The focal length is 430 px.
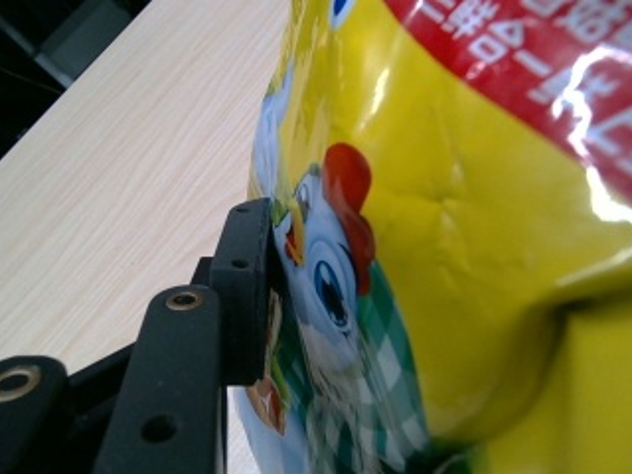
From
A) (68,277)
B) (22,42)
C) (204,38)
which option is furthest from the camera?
(22,42)

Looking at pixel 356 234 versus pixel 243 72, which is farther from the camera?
pixel 243 72

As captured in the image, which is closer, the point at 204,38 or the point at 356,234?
the point at 356,234

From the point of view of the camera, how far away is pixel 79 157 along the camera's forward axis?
1.226ft

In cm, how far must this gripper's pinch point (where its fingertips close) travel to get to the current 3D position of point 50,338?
24.5

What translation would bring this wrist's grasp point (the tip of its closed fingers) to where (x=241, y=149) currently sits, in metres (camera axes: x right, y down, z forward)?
(-0.054, -0.060, 0.170)

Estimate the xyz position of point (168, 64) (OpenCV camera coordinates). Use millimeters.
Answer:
(-136, -160, 390)

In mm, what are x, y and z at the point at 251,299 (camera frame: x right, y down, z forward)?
(-11, 11, 76)

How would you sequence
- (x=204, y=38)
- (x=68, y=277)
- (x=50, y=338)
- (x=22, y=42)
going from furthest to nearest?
(x=22, y=42)
(x=204, y=38)
(x=68, y=277)
(x=50, y=338)

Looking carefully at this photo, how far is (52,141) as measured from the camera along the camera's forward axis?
417 mm

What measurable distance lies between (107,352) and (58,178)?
20.8 centimetres

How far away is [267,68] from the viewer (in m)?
0.316

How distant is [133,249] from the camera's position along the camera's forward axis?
0.911ft

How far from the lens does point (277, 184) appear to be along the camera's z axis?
0.093 m

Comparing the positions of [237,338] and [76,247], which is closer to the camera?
[237,338]

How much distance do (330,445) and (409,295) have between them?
0.139ft

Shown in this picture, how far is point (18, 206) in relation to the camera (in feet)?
1.241

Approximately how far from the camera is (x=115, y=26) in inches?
58.52

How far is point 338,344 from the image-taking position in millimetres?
70

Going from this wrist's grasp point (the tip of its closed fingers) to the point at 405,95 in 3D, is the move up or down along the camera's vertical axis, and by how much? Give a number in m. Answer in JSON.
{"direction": "up", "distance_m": 0.019}

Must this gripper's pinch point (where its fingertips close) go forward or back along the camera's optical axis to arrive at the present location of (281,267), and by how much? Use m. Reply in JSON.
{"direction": "back", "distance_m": 0.022}

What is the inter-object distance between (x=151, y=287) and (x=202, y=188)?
72mm

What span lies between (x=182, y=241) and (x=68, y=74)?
5.183 ft

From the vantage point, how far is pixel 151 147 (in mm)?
331

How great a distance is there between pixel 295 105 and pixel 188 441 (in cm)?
6.0

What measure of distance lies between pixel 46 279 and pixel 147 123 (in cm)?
14.6

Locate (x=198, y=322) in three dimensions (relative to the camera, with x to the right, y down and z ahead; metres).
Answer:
(-0.018, 0.013, 0.064)
